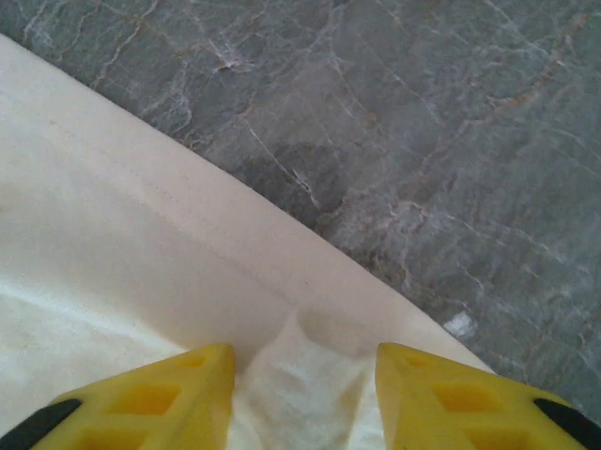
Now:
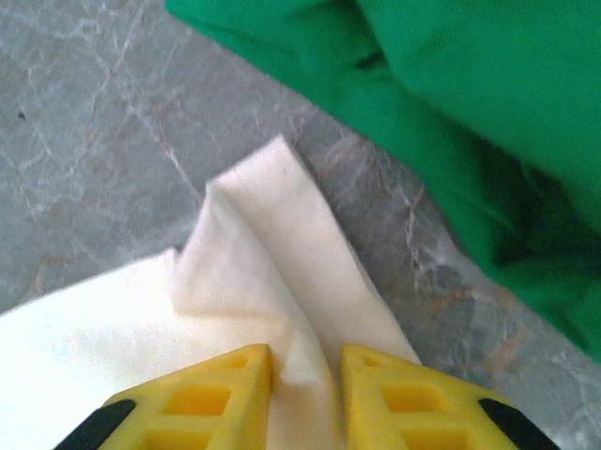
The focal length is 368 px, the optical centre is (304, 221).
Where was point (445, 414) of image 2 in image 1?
on the gripper
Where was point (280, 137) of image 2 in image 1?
out of view
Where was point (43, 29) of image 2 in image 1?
out of view
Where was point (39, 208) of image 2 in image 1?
out of view
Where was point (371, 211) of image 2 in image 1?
out of view
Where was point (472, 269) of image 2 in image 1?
out of view
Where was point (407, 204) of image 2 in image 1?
out of view
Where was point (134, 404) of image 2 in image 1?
on the gripper
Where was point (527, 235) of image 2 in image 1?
out of view
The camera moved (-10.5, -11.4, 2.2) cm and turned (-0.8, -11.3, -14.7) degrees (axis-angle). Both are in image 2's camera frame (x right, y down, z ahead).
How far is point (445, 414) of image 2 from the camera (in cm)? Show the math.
Same point in image 1: it moves with the camera, so can't triangulate
Depth by eye ~ 5.9 cm
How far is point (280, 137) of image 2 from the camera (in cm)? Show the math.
Same point in image 1: out of view, so can't triangulate
Depth by eye ~ 9.5 cm
